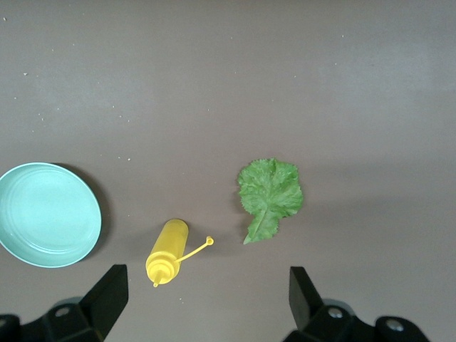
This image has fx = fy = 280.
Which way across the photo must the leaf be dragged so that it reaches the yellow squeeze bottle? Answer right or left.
left
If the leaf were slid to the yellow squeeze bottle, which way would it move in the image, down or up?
down
